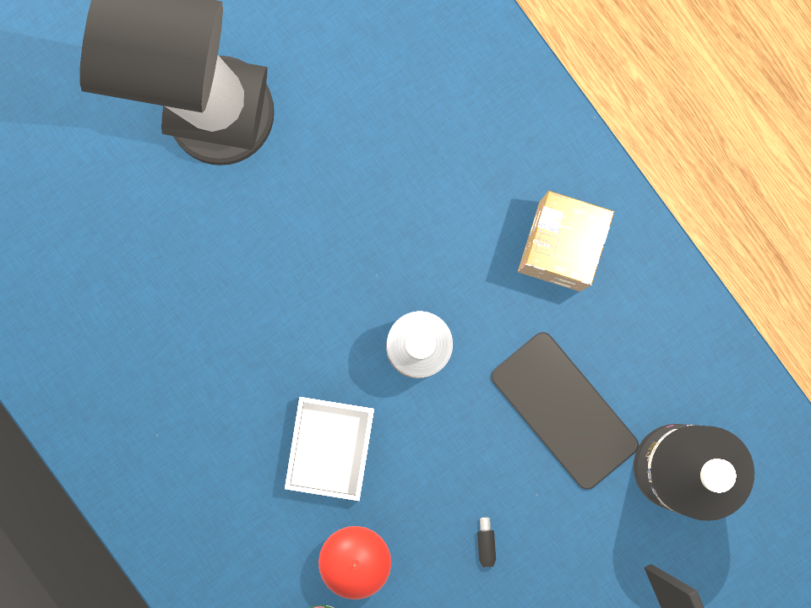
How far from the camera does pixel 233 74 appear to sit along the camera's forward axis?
226.5 centimetres

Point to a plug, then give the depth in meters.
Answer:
(486, 544), 2.463 meters

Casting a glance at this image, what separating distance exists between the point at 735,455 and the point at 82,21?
2.667ft

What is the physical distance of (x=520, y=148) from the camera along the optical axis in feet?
8.194

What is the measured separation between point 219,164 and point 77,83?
0.170 metres

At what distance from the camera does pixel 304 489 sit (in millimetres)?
2453

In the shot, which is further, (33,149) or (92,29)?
(33,149)

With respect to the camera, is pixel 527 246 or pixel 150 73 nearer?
pixel 150 73

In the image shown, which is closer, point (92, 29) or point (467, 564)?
point (92, 29)

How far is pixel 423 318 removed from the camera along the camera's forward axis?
238.2 cm

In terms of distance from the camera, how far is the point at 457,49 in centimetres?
250.1

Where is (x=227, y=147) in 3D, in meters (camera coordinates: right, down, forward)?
(-0.180, -0.159, 2.459)

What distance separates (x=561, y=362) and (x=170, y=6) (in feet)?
2.763

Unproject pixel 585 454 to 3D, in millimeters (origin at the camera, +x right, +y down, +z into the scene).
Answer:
(183, 154, 2478)

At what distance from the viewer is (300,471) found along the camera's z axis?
2.478 meters

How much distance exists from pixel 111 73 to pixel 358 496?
2.634 ft

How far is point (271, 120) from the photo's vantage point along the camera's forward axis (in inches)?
97.01

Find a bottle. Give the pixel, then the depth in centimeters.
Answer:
[419,344], 235.0 centimeters

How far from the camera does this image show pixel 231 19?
2499 millimetres
